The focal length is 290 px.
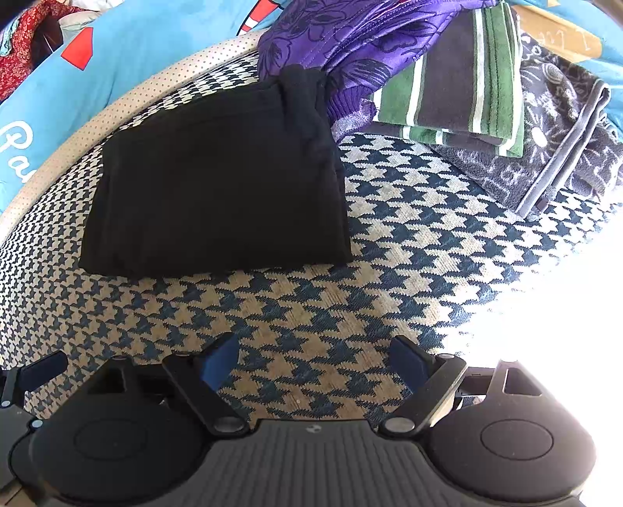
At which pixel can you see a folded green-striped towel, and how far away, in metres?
[467, 85], 0.155 metres

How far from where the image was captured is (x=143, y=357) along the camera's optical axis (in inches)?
7.33

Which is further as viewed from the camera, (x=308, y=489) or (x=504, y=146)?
(x=504, y=146)

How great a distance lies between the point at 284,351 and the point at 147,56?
43.0cm

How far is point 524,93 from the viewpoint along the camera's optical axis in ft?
0.50

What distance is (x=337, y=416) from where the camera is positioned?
153 mm

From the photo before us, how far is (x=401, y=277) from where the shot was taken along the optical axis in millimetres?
178

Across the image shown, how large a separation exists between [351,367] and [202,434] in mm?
121

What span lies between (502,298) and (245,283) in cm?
17.4

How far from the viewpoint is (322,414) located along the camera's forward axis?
6.10 inches

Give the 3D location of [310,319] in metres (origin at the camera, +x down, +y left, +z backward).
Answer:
(0.030, 0.002, -0.178)

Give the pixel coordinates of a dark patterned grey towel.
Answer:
(557, 136)

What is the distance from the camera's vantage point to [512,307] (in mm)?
157

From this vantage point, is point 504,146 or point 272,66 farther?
point 272,66

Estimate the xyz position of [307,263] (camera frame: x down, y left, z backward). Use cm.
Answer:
(-0.5, 0.4, -18.3)

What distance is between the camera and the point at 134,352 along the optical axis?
18.9 cm

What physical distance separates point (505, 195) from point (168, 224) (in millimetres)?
240

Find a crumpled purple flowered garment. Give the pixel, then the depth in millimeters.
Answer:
(350, 35), 162 millimeters

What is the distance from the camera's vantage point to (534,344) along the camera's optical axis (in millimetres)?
146

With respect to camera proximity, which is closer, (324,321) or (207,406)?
(207,406)
